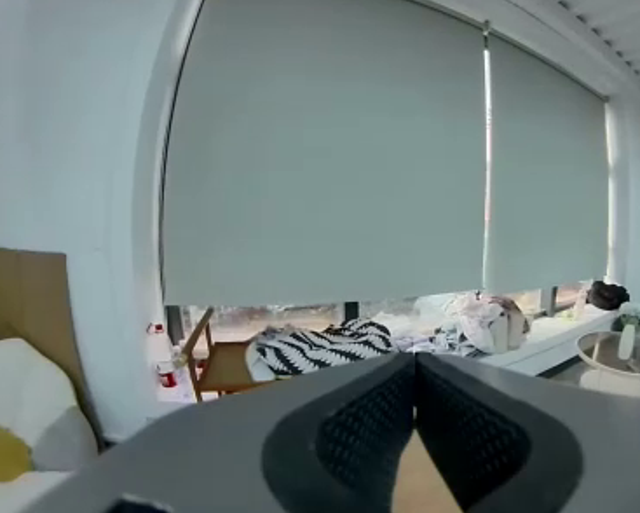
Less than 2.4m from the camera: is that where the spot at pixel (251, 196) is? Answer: yes
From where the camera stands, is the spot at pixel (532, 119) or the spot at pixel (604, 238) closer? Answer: the spot at pixel (532, 119)
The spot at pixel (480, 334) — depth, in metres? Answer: 1.26m
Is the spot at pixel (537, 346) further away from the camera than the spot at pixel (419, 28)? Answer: yes
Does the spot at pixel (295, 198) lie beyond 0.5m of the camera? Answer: yes
